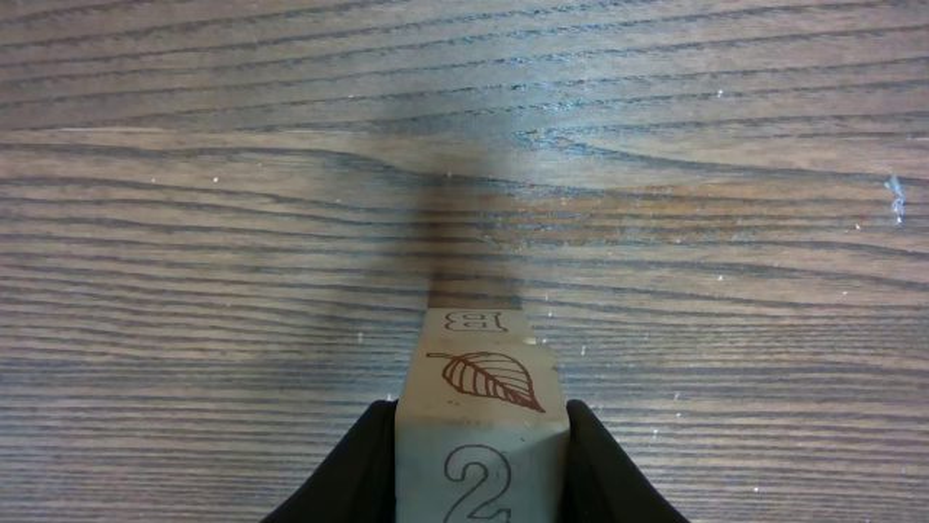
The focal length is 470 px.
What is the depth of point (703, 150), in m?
0.142
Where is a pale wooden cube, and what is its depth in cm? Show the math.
Position in the image: (482, 414)
Edge pixels: (397, 415), (566, 415)
Apparent span = 566 - 397 = 169 px
Actual span ~ 3.0 cm
Distance = focal length * actual span / apparent span = 470 * 3.0 / 169 = 8.3 cm
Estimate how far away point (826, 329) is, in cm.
15.2
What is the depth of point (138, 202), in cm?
14.3
